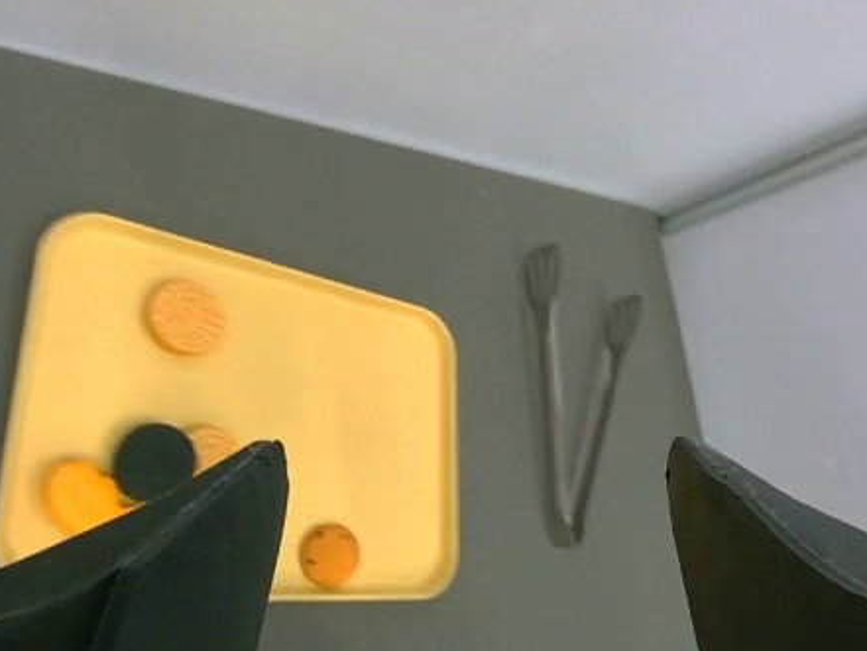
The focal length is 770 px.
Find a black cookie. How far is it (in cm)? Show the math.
Location: (150, 457)
Endpoints: (114, 478), (189, 441)
Apparent size = sqrt((189 - 114)^2 + (478 - 441)^2) = 84 px
Physical size ≈ 4.5 cm
Distance from the camera = focal length * physical size / apparent size = 770 * 4.5 / 84 = 41.2 cm
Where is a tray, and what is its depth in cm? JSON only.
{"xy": [333, 380], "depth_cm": 55.0}
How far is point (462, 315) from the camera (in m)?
0.655
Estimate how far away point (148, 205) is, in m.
0.489
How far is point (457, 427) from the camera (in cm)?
62.2
